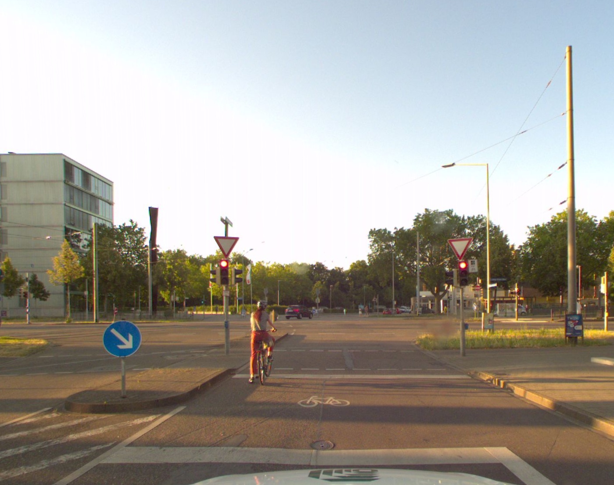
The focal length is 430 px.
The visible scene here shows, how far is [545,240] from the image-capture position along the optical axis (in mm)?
62556

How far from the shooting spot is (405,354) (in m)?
14.2

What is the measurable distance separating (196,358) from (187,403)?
6701 mm

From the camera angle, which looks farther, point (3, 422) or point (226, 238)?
point (226, 238)

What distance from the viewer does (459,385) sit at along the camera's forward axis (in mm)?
8196

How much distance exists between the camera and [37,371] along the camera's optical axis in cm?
1226

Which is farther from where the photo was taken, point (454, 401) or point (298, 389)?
point (298, 389)

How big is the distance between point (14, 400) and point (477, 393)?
857cm

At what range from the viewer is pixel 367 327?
1148 inches

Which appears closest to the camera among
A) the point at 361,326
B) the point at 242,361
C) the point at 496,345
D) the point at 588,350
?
the point at 242,361

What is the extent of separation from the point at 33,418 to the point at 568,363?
11540mm

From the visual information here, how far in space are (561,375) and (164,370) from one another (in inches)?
354

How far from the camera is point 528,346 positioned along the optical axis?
15.3 meters

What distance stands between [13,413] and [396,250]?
201ft

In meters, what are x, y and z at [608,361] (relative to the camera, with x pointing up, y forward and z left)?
(-2.97, 10.01, -7.71)

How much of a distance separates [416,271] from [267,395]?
216ft

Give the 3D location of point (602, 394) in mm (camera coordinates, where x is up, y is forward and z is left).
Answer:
(-2447, 6370, -4858)

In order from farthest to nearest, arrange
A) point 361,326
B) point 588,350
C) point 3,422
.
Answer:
1. point 361,326
2. point 588,350
3. point 3,422

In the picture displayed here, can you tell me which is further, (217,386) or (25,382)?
(25,382)

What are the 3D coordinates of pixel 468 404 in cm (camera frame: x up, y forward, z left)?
(-261, 652, -265)

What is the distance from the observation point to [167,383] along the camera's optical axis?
8.22 meters

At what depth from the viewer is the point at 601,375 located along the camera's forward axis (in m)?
8.25

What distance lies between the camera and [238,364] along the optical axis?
462 inches
